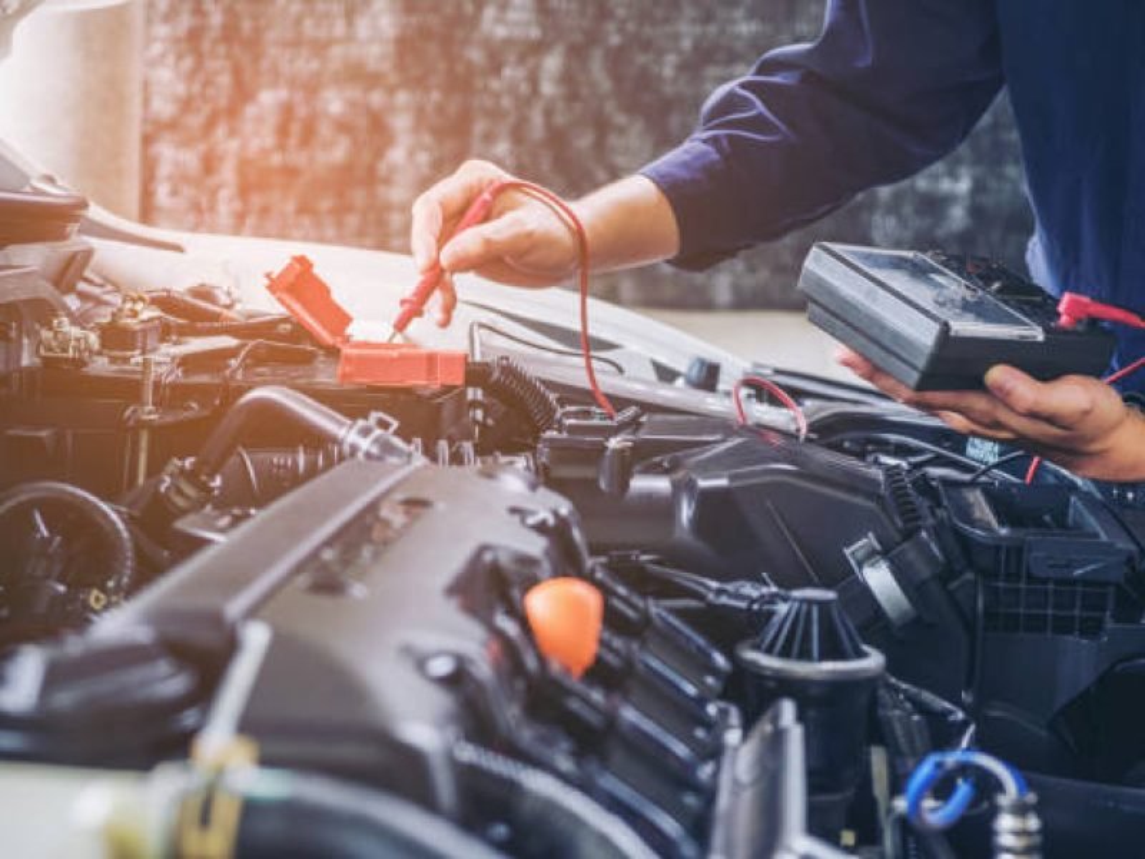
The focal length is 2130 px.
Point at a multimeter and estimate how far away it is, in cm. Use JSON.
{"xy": [945, 317], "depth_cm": 103.1}
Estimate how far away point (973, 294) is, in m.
1.076
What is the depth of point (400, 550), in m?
0.804
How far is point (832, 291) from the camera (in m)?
1.098
